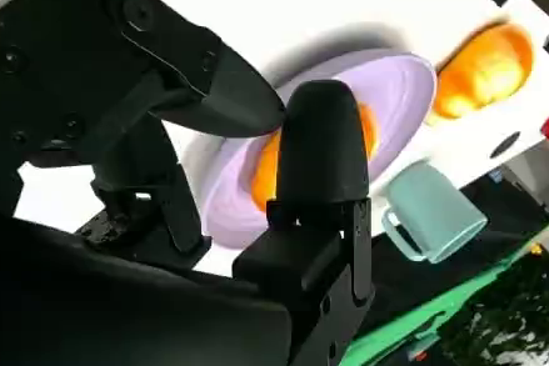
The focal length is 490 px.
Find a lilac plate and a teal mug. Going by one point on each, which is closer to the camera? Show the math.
Lilac plate: at (394, 81), depth ≈ 34.5 cm
Teal mug: at (433, 210), depth ≈ 51.8 cm
Depths: 34.5 < 51.8
Closer: lilac plate
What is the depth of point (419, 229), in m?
0.527
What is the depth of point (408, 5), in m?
0.299
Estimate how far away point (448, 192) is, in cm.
52.3
